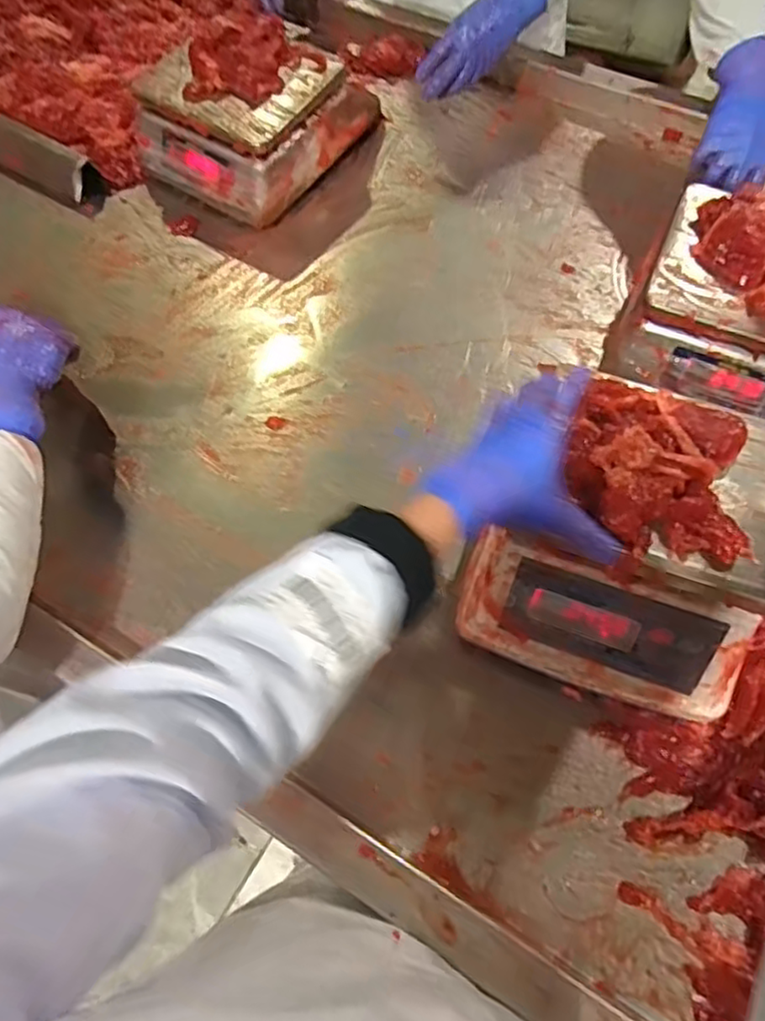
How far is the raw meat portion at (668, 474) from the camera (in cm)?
50.4
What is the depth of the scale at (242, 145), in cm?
89.3
